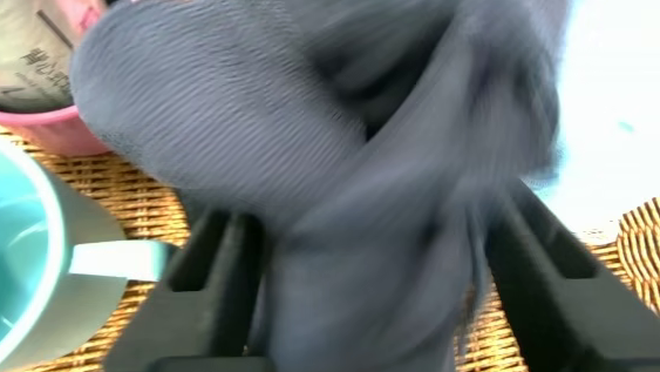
1. Is the camera more than 31 centimeters away from the spot at 75,44? Answer yes or no.
no
2. Is the camera more than 9 centimeters away from the spot at 41,76? Answer yes or no.
yes
3. Is the camera more than 6 centimeters away from the spot at 86,311? Answer yes or no.
yes
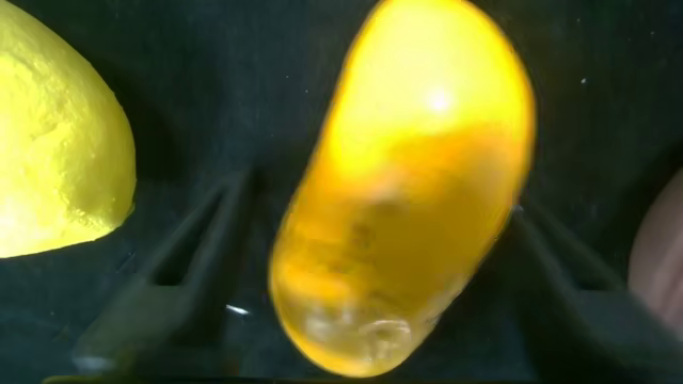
4. Is the camera more than 10 centimeters away from the spot at 243,163? Answer yes or no.
yes
5. Is the camera more than 19 centimeters away from the elongated yellow-orange speckled fruit at 411,181? Answer yes or no.
no
6. Is the camera more than 20 centimeters away from the spot at 474,66? Answer yes or no.
no
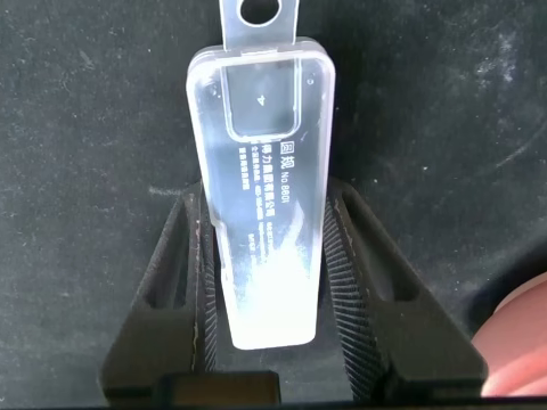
7. Is the camera more than 30 centimeters away from the case at 262,205? Answer yes or no.
no
8. Is the camera more than 17 centimeters away from the spot at 347,33? Answer yes or no.
no
9. Is the camera more than 6 centimeters away from the spot at 244,70? Answer yes or no.
yes
